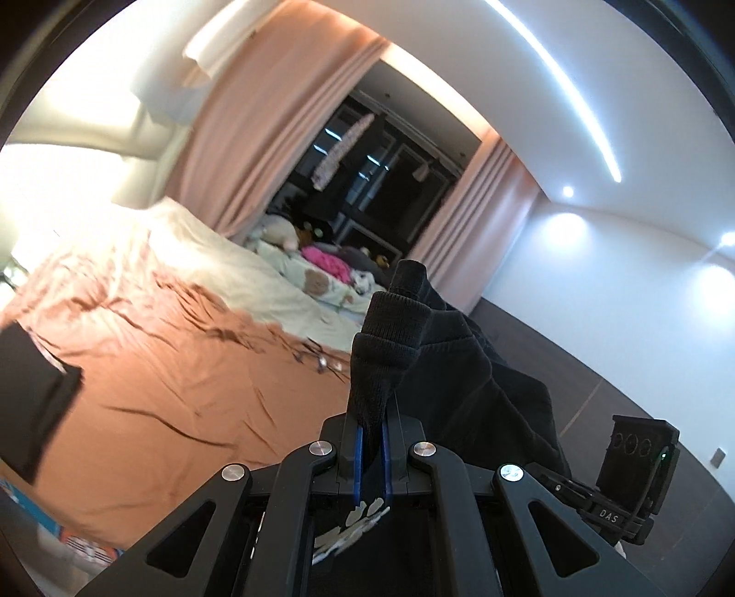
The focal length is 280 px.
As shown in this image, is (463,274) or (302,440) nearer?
(302,440)

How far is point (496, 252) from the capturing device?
2204mm

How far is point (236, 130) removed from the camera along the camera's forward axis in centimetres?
127.1

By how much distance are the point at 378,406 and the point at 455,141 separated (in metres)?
2.71

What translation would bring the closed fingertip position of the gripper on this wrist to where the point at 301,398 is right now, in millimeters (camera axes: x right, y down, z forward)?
(-229, 232, 779)

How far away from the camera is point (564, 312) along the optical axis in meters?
1.66

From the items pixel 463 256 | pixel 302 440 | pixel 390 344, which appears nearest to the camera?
pixel 390 344

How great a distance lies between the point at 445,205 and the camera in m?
1.97

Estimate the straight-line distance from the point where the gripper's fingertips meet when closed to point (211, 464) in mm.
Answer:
558

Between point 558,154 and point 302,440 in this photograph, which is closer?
point 302,440

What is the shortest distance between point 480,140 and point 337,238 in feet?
5.39

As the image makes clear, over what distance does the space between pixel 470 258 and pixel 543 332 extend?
2.672 ft

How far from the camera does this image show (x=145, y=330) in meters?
0.67

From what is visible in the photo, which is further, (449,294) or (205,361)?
(449,294)

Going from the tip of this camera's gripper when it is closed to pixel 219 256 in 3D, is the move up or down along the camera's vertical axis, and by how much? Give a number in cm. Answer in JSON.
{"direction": "up", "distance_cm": 34.1}

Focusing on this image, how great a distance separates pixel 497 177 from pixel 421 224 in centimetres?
112.1

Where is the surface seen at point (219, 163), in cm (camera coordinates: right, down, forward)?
(-89.5, -92.8, 133.3)

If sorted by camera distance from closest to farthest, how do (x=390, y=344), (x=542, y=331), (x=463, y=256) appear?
(x=390, y=344) → (x=542, y=331) → (x=463, y=256)

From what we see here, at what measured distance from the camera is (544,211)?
2.10 meters

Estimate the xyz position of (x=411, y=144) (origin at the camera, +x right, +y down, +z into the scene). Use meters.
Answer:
(0.428, -1.754, 2.437)

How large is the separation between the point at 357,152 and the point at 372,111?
2.352 feet

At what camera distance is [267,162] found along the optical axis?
1.41 metres

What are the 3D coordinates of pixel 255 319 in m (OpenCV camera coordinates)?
(-0.488, 0.002, 1.151)

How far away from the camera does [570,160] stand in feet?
4.22

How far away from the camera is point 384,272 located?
2.40 metres

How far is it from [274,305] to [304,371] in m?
0.42

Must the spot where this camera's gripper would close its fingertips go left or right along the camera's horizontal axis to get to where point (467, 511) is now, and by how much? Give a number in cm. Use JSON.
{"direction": "right", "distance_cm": 2.3}
